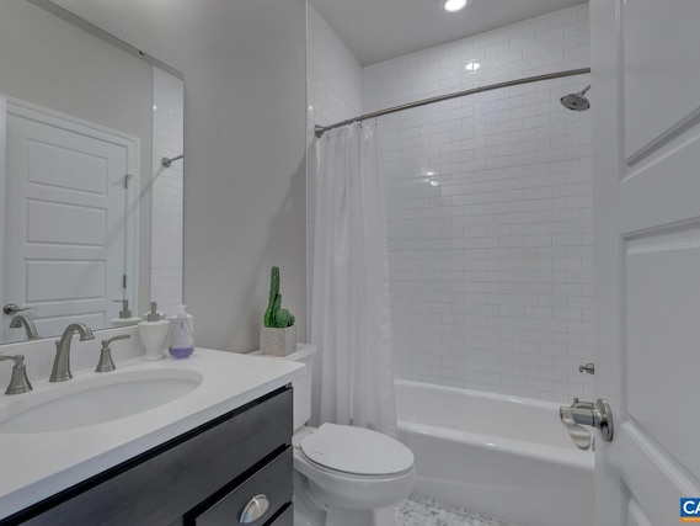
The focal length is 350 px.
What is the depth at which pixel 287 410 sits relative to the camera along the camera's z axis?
0.94m

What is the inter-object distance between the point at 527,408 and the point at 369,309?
1210 mm

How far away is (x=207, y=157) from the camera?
1421 mm

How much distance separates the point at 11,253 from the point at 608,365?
4.43ft

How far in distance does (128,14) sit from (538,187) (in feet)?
7.45

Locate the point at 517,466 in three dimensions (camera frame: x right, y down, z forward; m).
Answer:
(0.73, 0.89, 1.53)

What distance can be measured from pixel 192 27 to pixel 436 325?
2.17 metres

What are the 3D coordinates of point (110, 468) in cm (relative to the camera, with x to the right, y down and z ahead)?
(-38, 32, 54)

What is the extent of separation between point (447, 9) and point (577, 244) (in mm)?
1646

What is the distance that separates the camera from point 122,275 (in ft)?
3.60

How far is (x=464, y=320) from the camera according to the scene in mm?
2416

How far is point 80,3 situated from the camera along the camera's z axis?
995mm

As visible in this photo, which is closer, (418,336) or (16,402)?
(16,402)

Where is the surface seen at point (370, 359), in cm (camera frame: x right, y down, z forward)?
(10, 49, 175)

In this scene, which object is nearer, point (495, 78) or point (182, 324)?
point (182, 324)

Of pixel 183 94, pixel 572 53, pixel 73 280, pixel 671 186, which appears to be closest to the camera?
pixel 671 186

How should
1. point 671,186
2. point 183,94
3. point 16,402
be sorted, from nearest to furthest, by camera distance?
point 671,186 < point 16,402 < point 183,94

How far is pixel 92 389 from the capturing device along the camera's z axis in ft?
2.89

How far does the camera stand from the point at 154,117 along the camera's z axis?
1.20m

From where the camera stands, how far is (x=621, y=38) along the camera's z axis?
58cm

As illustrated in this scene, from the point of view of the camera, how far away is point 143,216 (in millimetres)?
1158

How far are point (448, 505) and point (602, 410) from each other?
1.39 m

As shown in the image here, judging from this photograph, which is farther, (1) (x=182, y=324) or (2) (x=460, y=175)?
(2) (x=460, y=175)
